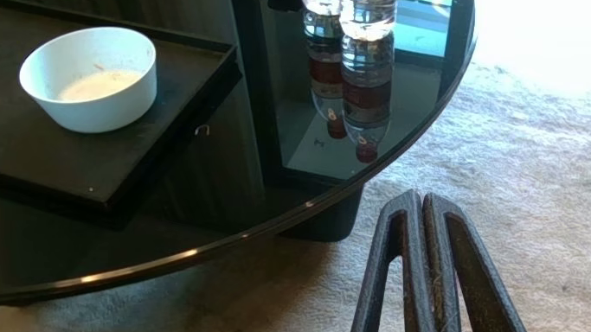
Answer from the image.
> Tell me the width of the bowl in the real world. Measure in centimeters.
The span of the bowl from edge to edge is 12.1 centimeters.
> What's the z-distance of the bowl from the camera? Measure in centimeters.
Measured from the camera, the bowl is 56.7 centimeters away.
